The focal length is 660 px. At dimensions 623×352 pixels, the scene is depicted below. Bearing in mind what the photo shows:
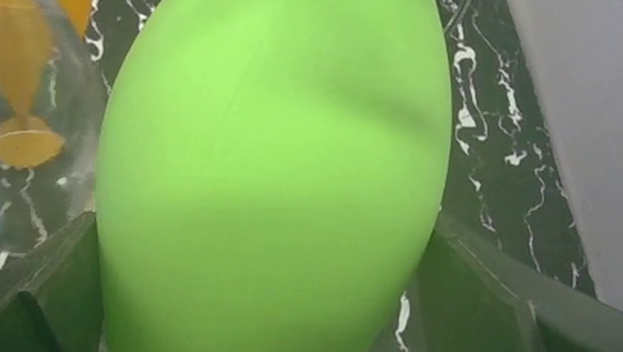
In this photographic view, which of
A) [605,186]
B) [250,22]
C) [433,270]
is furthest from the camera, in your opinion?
[605,186]

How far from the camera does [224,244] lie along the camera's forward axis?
107mm

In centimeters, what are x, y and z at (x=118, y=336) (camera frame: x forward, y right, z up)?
(13.1, -3.9, -3.2)

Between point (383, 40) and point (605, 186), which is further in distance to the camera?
point (605, 186)

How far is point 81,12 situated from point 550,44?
1.336ft

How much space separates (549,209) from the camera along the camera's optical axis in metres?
0.504

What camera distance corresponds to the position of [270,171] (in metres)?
0.102

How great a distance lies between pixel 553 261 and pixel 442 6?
0.256 meters

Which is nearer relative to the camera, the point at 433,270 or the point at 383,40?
the point at 383,40

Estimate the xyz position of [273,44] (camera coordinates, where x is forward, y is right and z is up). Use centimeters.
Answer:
(9.9, -0.6, 2.0)

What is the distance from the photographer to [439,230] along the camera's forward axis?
126 millimetres

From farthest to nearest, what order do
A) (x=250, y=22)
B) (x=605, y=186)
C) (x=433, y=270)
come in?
(x=605, y=186) → (x=433, y=270) → (x=250, y=22)

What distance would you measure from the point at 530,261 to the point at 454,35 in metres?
0.219

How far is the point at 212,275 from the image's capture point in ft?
0.361

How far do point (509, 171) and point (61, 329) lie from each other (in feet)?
1.484

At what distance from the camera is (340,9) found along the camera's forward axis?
3.87 inches

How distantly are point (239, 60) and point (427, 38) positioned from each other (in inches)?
1.23

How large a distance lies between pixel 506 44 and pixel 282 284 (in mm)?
540

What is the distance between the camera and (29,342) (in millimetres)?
96

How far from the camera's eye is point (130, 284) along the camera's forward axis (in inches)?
4.74

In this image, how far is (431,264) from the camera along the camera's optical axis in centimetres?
12.8

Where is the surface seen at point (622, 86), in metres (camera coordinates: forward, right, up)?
(0.469, 0.217, 0.063)
